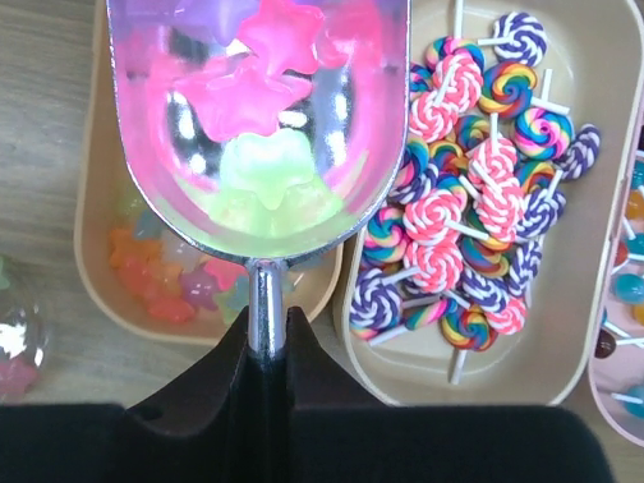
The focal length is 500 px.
Which lies at the greater depth: the spot at pixel (105, 150) or the spot at pixel (564, 239)?
Answer: The spot at pixel (564, 239).
Based on this photo, what's the distance between the spot at pixel (105, 150) and the spot at pixel (564, 239)? A rough figure will do.
Answer: 20 centimetres.
Straight-line distance, the spot at pixel (102, 391) to the spot at pixel (90, 256)? A rough figure will do.
Answer: 7 centimetres.
what's the real distance the spot at pixel (19, 224) to the spot at pixel (129, 376)
A rough figure will do.
Answer: 9 centimetres.
